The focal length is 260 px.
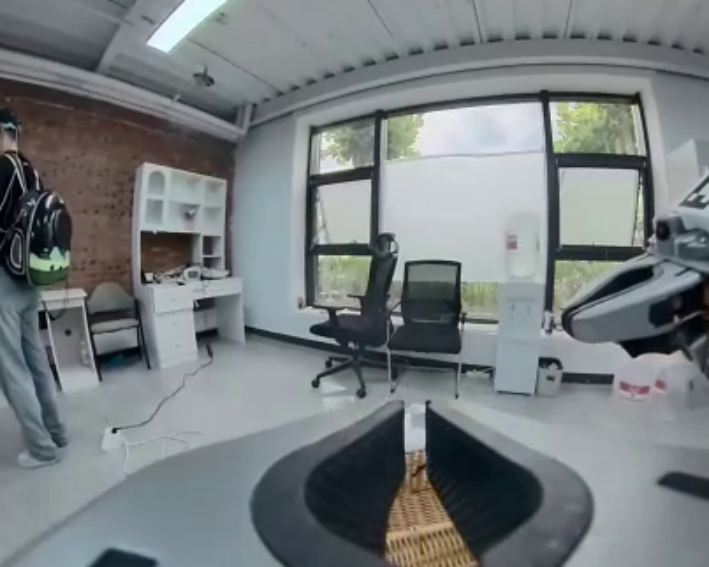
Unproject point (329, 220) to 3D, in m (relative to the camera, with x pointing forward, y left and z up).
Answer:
(3.090, 0.298, 0.723)

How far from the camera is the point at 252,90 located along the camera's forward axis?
2.654 metres

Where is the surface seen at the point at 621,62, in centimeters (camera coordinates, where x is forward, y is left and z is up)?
(105.3, -207.6, 184.9)

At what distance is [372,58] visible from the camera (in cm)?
206.2

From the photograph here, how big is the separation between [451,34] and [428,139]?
3.344 ft

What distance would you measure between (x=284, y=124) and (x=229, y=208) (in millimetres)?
1310

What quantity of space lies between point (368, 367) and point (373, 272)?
3.303 feet

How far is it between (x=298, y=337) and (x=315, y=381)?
3.466 ft

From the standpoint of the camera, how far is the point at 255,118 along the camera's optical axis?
300.8 cm

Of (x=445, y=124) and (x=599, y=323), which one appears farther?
(x=445, y=124)

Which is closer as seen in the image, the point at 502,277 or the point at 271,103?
the point at 502,277

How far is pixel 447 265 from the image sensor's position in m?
2.045

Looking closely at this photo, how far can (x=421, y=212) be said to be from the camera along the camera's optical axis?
2.509 m

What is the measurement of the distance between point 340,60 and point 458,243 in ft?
7.001

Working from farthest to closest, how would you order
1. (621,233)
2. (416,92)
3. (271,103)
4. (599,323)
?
1. (271,103)
2. (416,92)
3. (621,233)
4. (599,323)

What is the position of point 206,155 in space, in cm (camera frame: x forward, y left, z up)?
(307.5, 191.9, 155.4)

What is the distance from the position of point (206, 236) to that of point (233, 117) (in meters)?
1.642

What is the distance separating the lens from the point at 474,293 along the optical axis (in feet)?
7.619

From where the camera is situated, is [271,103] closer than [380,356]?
No

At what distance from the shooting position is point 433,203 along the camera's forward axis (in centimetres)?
243.6

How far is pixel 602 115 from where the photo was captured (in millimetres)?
1483

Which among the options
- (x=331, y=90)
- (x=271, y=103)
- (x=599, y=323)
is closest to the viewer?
(x=599, y=323)

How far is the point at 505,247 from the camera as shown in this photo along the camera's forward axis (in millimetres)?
1662
